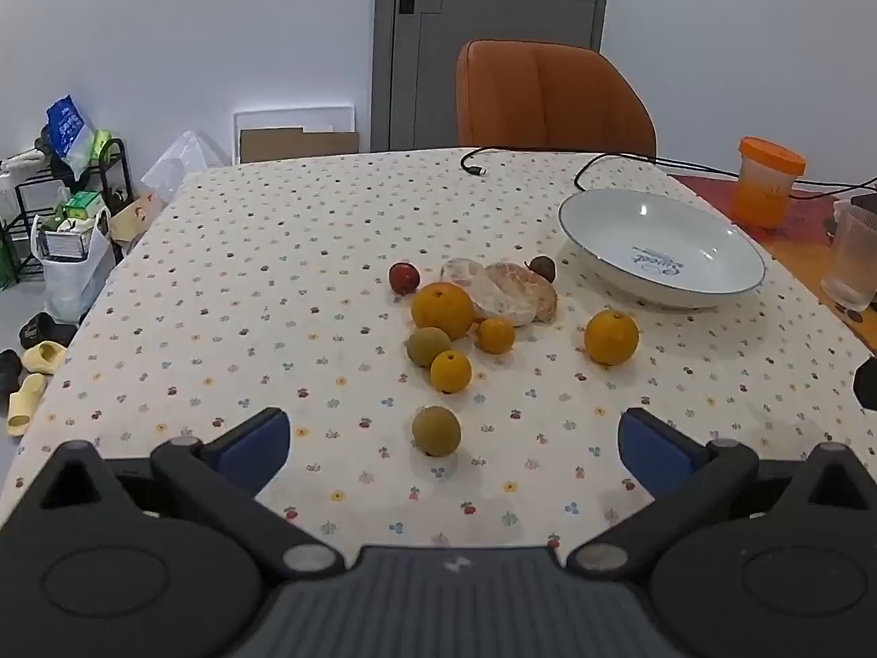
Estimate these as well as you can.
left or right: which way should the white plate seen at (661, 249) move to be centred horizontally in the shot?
left
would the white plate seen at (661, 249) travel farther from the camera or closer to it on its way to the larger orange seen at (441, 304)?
closer
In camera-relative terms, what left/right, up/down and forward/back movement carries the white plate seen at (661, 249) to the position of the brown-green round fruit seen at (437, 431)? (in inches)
left 8.6, down 4.6, back 8.9
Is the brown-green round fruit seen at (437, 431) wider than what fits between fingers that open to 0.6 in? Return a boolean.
true
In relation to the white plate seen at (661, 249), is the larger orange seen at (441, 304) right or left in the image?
left
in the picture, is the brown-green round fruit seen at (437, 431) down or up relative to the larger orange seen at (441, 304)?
down
